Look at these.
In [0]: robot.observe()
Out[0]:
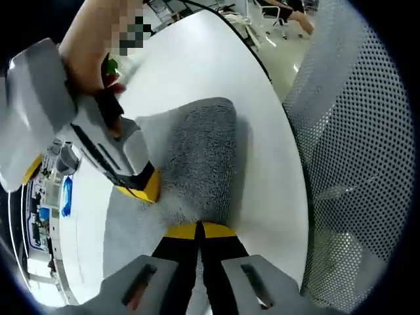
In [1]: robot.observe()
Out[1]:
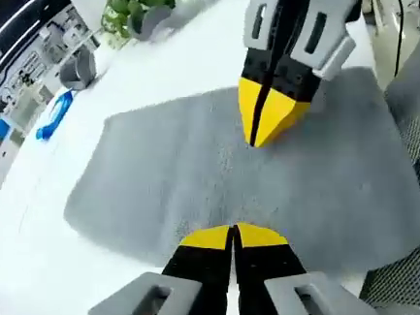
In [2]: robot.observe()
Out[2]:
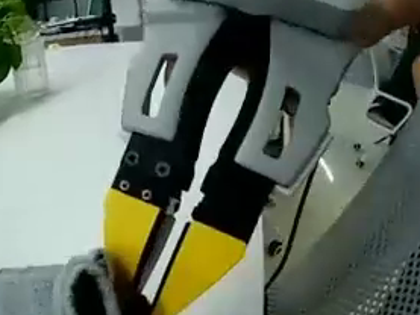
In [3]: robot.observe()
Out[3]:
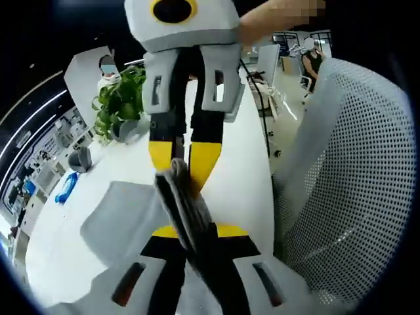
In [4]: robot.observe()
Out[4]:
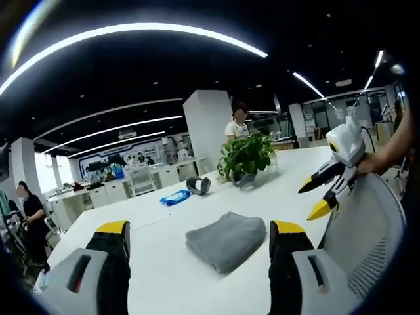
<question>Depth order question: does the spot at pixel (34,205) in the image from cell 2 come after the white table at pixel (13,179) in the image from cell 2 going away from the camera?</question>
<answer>no</answer>
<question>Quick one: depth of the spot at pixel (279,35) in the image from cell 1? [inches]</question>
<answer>~4.6 in</answer>
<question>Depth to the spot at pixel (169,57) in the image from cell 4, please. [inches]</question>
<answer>~84.2 in</answer>
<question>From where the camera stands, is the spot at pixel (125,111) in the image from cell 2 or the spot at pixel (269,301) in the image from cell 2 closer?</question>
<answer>the spot at pixel (125,111) in the image from cell 2</answer>
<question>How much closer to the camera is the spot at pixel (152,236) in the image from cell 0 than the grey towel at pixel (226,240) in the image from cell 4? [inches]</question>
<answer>7.3 in</answer>
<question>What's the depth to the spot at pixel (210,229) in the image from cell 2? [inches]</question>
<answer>~4.2 in</answer>
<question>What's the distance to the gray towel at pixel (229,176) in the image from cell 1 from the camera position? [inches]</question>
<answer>~7.2 in</answer>
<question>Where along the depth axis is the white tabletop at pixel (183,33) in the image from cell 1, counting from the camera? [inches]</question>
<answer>~17.8 in</answer>
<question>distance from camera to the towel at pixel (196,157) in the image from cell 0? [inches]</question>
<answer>~5.3 in</answer>
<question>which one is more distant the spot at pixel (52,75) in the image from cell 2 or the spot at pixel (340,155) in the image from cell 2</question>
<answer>the spot at pixel (340,155) in the image from cell 2</answer>
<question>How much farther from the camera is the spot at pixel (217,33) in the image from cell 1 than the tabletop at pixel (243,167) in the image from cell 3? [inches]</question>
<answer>4.9 in</answer>
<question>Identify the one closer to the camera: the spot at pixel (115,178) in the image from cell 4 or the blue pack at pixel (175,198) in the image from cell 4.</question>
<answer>the blue pack at pixel (175,198) in the image from cell 4</answer>
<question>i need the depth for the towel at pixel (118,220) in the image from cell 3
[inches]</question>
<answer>~8.6 in</answer>
